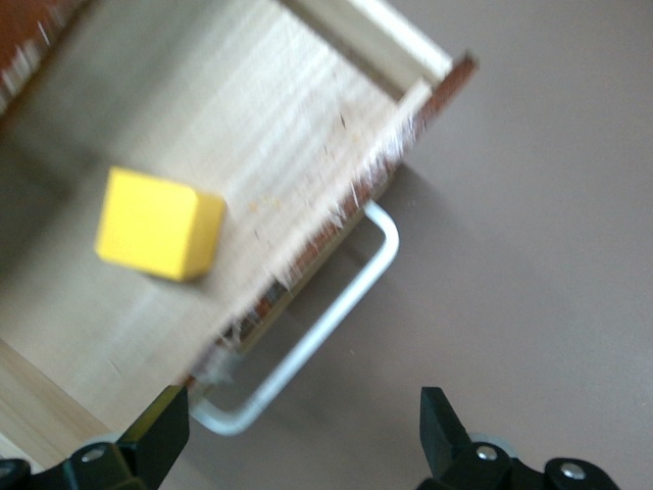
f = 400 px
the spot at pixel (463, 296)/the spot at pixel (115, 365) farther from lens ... spot at pixel (463, 296)
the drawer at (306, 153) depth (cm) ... 26
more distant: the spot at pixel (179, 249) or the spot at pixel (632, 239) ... spot at pixel (632, 239)
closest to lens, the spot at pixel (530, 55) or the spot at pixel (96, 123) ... spot at pixel (96, 123)
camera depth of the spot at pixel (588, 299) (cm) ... 36
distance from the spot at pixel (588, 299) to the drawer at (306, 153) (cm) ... 29
